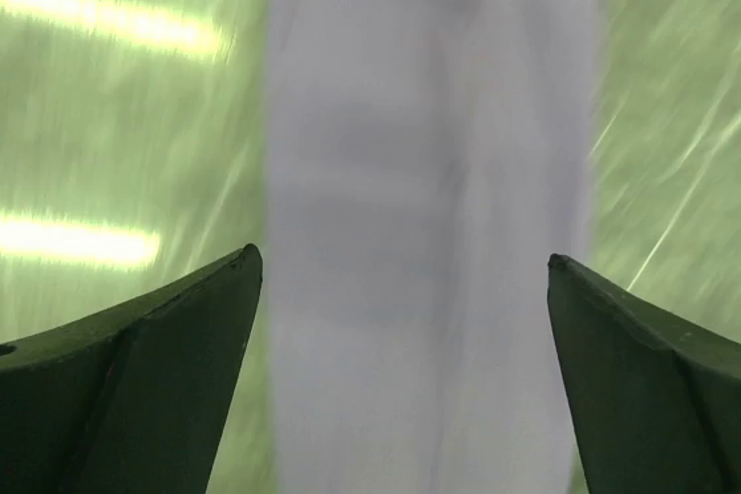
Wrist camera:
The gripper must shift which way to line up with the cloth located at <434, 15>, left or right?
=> right
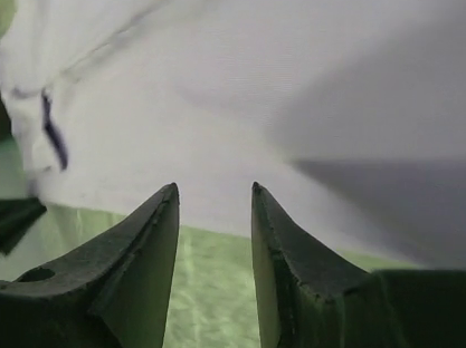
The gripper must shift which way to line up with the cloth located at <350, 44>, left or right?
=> right
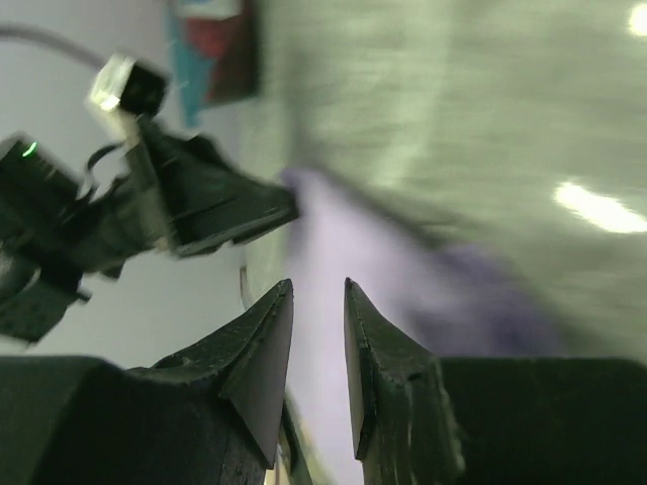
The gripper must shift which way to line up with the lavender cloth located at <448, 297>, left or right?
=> right
